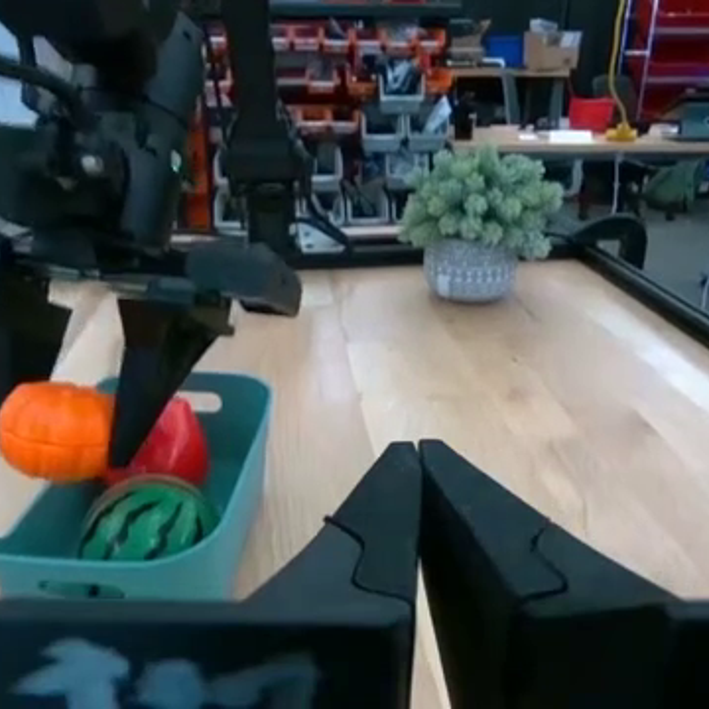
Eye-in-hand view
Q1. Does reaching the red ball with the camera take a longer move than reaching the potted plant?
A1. No

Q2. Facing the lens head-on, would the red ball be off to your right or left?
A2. Right

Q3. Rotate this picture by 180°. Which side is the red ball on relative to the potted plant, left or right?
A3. Right

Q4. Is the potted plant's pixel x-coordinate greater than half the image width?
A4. Yes

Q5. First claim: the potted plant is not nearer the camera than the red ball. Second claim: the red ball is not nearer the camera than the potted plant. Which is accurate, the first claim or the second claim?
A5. The first claim

